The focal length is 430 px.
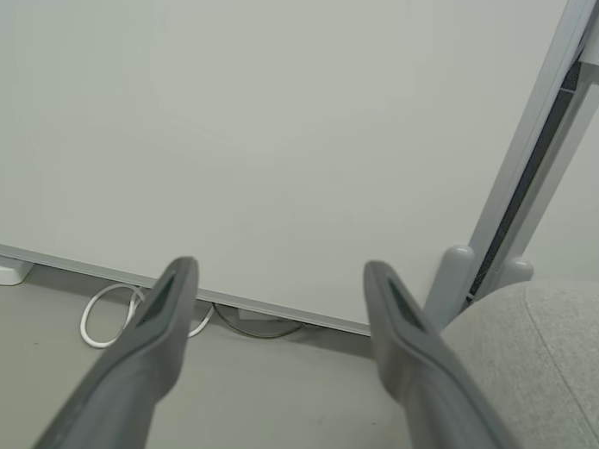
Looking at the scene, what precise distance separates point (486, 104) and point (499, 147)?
56 mm

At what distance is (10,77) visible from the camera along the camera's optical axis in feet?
1.79

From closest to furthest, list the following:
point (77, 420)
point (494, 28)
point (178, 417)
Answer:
point (77, 420) → point (494, 28) → point (178, 417)

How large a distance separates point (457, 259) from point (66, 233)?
580 millimetres

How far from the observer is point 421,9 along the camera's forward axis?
476 mm

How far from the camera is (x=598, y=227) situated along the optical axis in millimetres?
557

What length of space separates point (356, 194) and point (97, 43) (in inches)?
14.74

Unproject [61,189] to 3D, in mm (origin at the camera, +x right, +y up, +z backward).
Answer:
(-349, 52, -606)

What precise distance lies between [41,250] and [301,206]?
42.4 cm

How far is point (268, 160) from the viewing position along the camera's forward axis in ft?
1.84

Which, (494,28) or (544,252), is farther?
(544,252)

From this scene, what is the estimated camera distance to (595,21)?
470mm

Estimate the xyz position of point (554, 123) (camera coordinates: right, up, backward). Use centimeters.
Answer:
(30.4, 12.0, -51.7)

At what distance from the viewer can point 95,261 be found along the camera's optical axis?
0.65m

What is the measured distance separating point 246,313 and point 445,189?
38.5cm

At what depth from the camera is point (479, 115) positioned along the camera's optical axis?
1.692ft

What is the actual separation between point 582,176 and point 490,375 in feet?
1.30

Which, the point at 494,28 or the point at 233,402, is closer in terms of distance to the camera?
the point at 494,28

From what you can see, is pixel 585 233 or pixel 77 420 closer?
pixel 77 420

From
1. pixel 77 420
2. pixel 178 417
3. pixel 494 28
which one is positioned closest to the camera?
pixel 77 420

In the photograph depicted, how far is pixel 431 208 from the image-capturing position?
1.865 ft

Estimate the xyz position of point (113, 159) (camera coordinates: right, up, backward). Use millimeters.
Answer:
(-258, 89, -580)

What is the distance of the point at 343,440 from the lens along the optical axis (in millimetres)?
546
